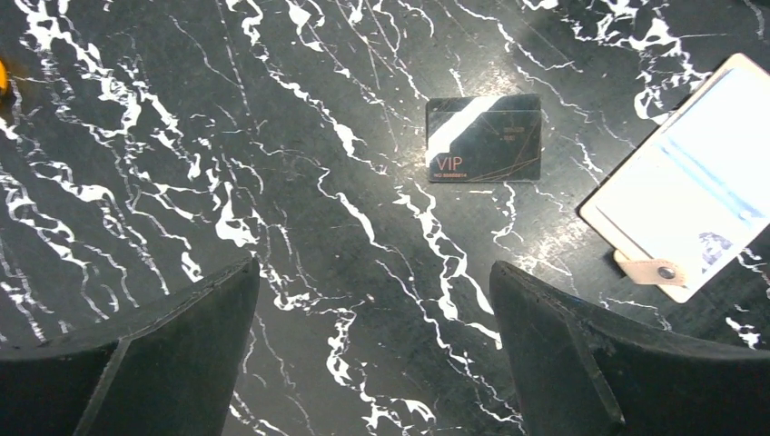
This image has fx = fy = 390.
Before the grasp: does the black VIP card fit within a 20 centimeters grip aperture?
Answer: yes
depth of the black VIP card
[cm] Number only.
Answer: 30.3
